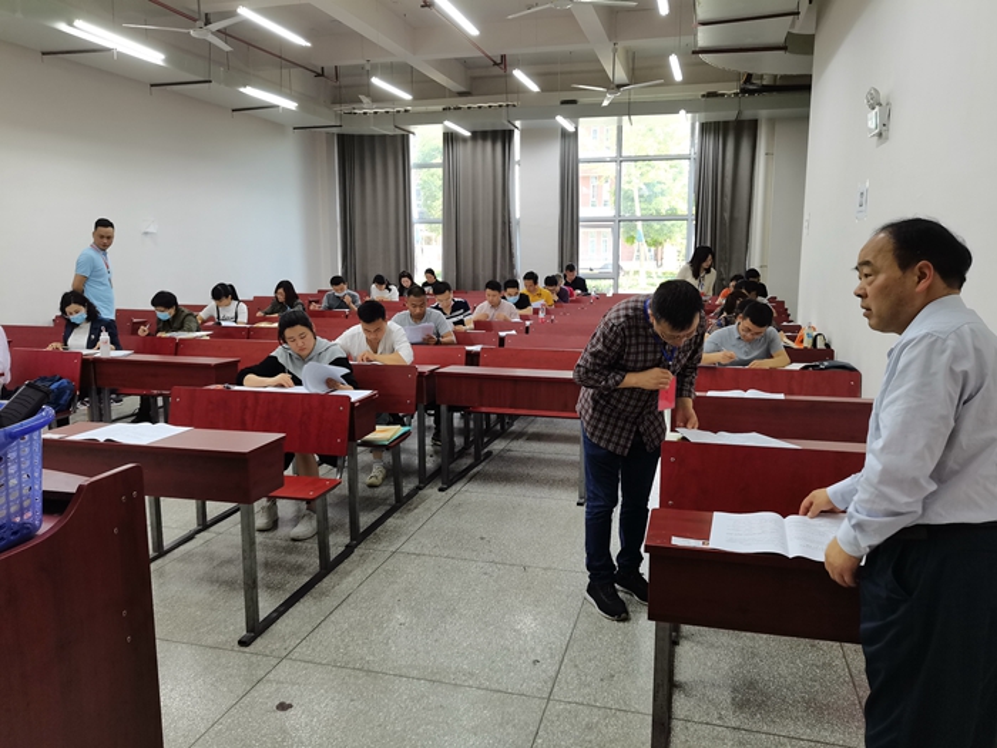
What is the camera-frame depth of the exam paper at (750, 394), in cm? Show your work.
Opposite edges: (707, 392), (784, 395)
Physical size across the line of sight ~ 39.6 cm
Size in the image = sqrt((784 - 707)**2 + (395 - 392)**2) = 77 px
Focal length ~ 750 px
Depth = focal length * physical size / size in the image = 750 * 39.6 / 77 = 385.7 cm
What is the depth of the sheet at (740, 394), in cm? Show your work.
Opposite edges: (707, 392), (785, 395)
Physical size across the line of sight ~ 39.7 cm
Size in the image = sqrt((785 - 707)**2 + (395 - 392)**2) = 78 px
Depth = focal length * physical size / size in the image = 750 * 39.7 / 78 = 381.7 cm
